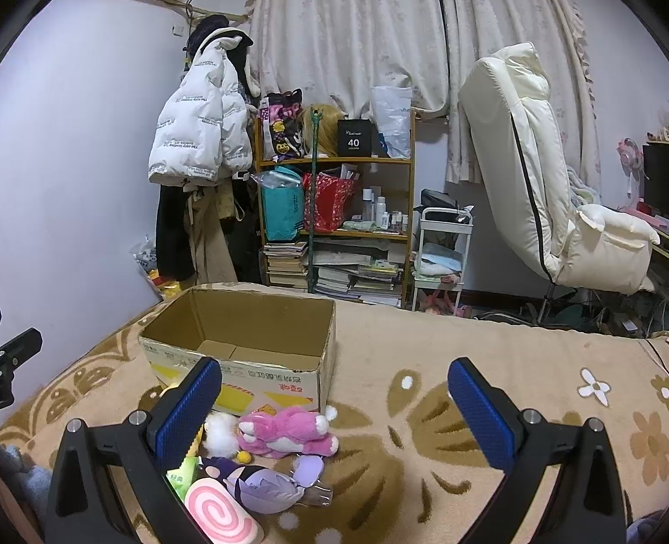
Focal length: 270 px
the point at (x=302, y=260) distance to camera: 123.7 cm
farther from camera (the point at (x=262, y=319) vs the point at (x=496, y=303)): the point at (x=496, y=303)
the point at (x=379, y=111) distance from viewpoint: 96.1 cm
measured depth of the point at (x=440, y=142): 114.1 cm
